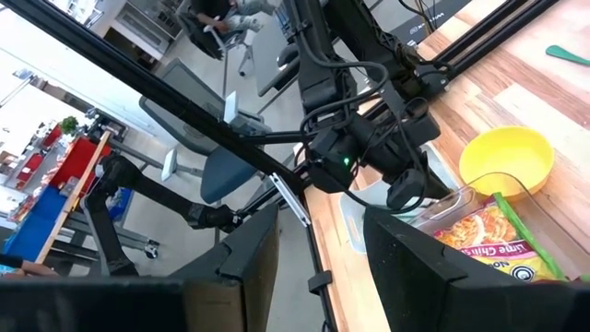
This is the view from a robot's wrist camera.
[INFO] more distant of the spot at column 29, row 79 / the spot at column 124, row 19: The spot at column 124, row 19
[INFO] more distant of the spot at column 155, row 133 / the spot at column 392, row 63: The spot at column 155, row 133
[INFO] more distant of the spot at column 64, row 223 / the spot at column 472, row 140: The spot at column 64, row 223
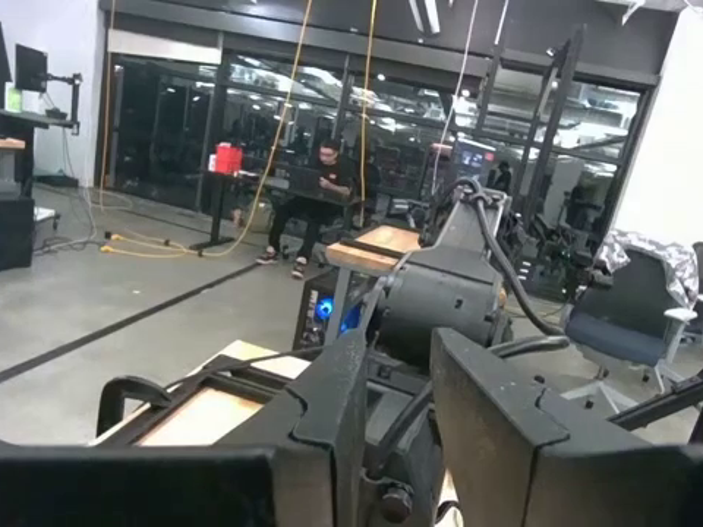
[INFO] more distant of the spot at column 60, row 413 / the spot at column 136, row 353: The spot at column 136, row 353
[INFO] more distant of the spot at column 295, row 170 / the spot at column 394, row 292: The spot at column 295, row 170
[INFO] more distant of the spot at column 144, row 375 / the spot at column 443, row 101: The spot at column 443, row 101
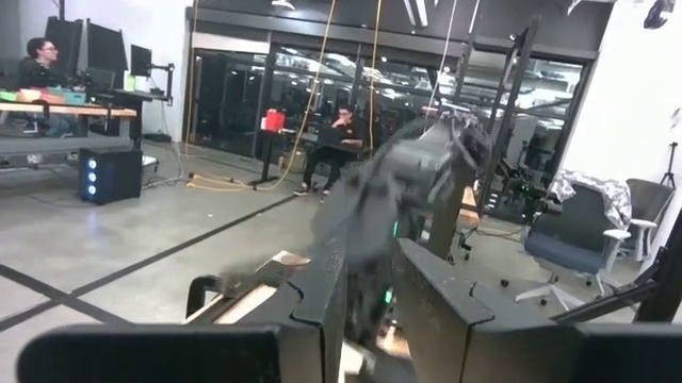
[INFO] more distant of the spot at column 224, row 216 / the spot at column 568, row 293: The spot at column 224, row 216
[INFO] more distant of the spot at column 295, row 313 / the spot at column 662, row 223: The spot at column 662, row 223
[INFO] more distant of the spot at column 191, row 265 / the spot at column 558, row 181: The spot at column 558, row 181
